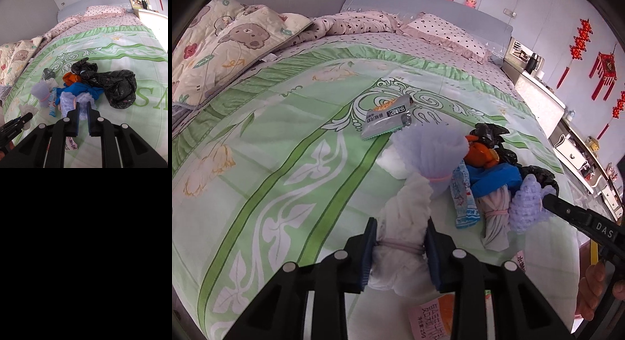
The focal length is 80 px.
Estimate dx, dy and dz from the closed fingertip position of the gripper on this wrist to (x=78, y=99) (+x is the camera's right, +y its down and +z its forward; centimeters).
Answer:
(-0.9, -0.9, 0.9)

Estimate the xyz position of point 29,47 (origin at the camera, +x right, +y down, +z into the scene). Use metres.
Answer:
(-0.700, -0.466, 0.757)

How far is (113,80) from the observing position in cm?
13.7

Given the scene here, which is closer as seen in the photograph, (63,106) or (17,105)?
(63,106)

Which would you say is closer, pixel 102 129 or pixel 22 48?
pixel 102 129

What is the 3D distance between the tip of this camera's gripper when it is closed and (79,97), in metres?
0.020

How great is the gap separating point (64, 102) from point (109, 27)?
62.0 centimetres

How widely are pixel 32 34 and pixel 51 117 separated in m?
2.009

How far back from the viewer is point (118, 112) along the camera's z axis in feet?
0.469

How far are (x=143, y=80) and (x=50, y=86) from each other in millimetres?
281

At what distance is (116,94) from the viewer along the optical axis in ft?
0.415

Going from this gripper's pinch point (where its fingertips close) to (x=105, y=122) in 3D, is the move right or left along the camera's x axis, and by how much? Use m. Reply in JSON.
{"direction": "right", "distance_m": 0.022}

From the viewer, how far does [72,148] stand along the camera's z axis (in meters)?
0.122

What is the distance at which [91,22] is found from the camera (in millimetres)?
927

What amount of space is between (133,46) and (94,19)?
4.258 feet

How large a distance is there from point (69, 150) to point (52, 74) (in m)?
0.266

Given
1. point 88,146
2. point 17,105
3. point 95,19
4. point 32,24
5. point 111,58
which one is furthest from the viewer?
point 32,24

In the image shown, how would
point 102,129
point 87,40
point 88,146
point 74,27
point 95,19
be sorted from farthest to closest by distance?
point 95,19, point 74,27, point 87,40, point 88,146, point 102,129

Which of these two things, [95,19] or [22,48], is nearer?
[22,48]

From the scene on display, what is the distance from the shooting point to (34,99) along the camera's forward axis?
0.279 m

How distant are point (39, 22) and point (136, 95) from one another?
2328mm

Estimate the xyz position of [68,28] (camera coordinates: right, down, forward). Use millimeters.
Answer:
(-283, -990, 1153)

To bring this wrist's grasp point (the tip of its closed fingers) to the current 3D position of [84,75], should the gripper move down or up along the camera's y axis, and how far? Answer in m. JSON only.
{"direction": "up", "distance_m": 0.058}

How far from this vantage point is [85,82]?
0.195 meters

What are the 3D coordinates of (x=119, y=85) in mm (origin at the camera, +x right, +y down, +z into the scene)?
(61, 3, 128)

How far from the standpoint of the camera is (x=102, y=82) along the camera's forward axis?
0.179m

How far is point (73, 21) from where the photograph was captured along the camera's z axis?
1197mm
